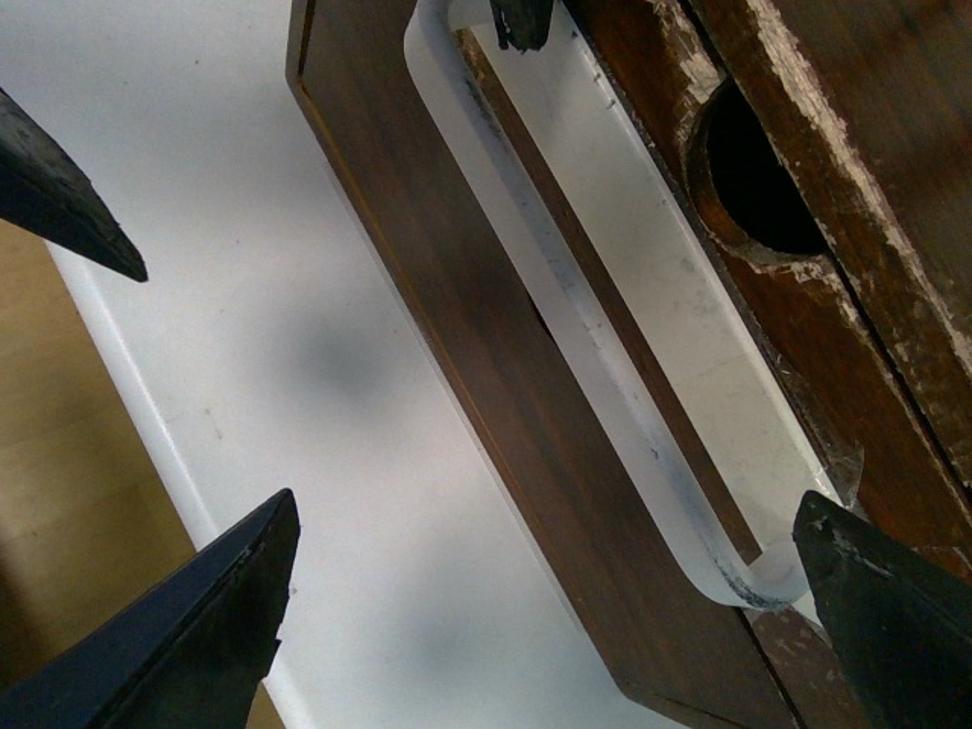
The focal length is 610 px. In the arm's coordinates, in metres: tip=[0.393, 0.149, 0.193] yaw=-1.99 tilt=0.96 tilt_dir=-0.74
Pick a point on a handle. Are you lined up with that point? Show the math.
Handle: pixel (608, 348)
Spot straight below the gripper: (324, 564)
Offset right in the image ≈ 0.025 m
Offset up in the image ≈ 0.039 m
Image right, in the arm's axes = (cos(yaw), sin(yaw)) = (cos(-1.99), sin(-1.99)) = (-0.407, -0.913)
Image up, in the arm's axes = (-sin(yaw), cos(yaw)) = (0.913, -0.407)
Move = offset right × image right + offset up × image up = 0.025 × (-0.407, -0.913) + 0.039 × (0.913, -0.407) = (0.025, -0.039) m
New position = tip + move = (0.393, 0.149) + (0.025, -0.039) = (0.418, 0.110) m
Distance to move = √(0.025² + (-0.039)²) = 0.046 m
Lined up (within 0.02 m)? 0.046 ≥ 0.02, so no
